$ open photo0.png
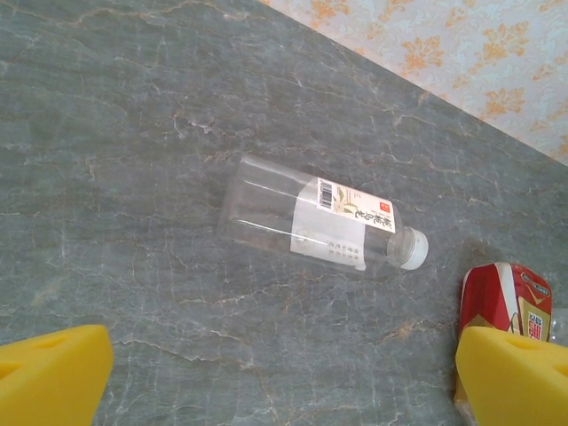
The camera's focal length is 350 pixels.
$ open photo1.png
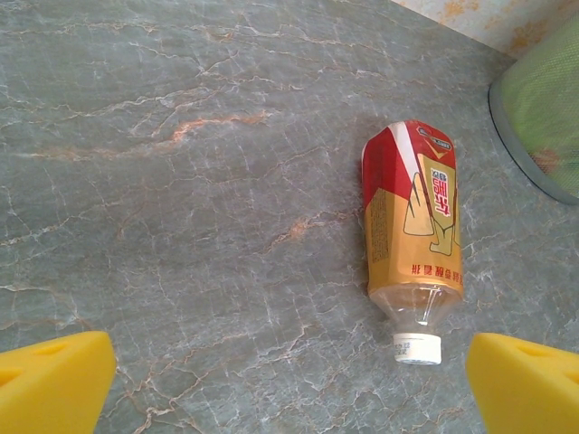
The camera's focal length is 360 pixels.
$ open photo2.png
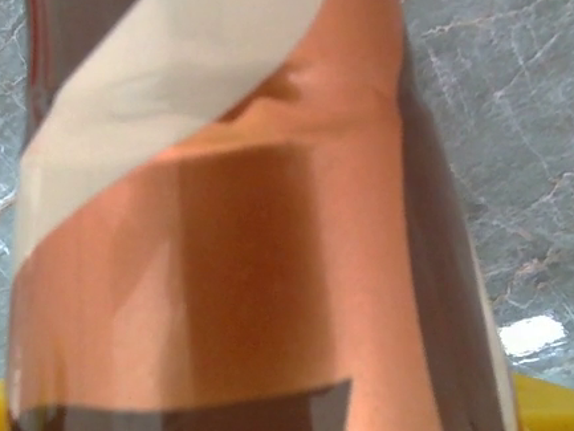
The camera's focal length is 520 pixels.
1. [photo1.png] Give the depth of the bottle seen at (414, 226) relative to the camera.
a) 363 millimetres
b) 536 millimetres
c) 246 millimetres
c)
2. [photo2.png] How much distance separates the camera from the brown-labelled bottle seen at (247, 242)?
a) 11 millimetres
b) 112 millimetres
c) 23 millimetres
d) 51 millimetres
d)
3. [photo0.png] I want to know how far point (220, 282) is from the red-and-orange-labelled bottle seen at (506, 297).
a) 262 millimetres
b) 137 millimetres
a)
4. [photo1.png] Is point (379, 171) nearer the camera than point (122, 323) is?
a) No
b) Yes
a)
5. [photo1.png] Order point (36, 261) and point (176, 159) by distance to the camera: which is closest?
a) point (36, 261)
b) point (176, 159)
a)
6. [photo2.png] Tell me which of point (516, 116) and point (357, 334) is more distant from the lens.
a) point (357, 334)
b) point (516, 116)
b)
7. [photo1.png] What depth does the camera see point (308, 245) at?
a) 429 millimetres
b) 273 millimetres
b)
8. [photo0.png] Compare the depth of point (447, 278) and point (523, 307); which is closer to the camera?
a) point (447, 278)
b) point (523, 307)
b)
